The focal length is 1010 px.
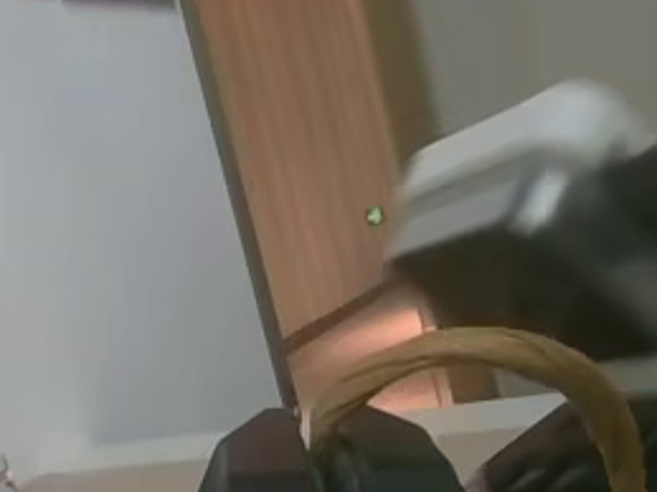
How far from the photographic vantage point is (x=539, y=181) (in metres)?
0.167

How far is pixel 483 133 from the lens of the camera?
7.38 inches

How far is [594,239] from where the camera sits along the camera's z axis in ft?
0.540

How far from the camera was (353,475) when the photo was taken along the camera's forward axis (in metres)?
0.076

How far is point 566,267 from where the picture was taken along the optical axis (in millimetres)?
162

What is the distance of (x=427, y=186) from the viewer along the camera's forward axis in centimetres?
18.0

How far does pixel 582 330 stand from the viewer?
16.9 cm

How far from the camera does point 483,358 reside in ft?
0.322
